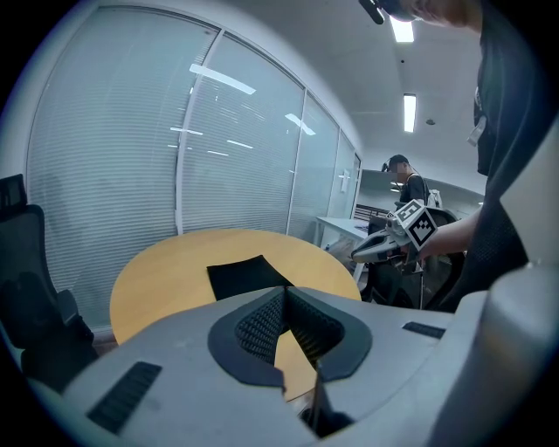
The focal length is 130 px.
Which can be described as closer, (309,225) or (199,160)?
(199,160)

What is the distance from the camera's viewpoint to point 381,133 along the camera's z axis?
275.9cm

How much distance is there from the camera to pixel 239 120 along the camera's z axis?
0.82 metres

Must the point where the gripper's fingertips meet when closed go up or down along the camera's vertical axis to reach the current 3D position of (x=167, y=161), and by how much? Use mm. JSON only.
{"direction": "up", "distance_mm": 419}

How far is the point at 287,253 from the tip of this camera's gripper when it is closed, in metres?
0.59

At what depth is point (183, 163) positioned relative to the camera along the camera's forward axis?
0.66 m

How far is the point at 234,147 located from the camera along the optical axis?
862 mm

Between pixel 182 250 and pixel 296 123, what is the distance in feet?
4.99

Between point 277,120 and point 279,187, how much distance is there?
25.65 inches

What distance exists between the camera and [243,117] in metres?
0.82

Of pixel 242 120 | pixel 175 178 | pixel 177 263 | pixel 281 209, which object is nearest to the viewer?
pixel 177 263

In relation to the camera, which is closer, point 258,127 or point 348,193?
point 258,127

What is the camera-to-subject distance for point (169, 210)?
26.71 inches

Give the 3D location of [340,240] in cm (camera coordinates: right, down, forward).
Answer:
(155.9, 45.9, 331.8)

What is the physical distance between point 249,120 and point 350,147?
8.605 feet

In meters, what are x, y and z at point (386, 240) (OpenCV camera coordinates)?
(0.245, 0.040, 0.260)

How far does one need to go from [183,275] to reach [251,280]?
0.806 feet

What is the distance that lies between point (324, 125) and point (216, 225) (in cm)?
193.8

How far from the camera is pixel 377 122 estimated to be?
97.45 inches

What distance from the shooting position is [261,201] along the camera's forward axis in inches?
46.77

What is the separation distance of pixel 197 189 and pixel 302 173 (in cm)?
115.3

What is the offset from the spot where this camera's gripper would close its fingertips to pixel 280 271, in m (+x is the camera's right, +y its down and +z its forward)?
(-0.010, 0.142, 0.411)

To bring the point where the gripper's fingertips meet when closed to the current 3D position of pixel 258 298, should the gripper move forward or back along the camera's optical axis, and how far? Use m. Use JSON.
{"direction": "back", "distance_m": 0.022}

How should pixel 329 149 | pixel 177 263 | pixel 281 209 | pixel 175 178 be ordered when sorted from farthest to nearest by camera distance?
pixel 329 149, pixel 281 209, pixel 175 178, pixel 177 263

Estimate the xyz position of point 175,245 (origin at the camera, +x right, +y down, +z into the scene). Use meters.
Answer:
(-0.551, 0.117, 0.572)

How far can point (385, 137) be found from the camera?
2.73 meters

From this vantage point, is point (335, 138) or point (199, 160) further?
point (335, 138)
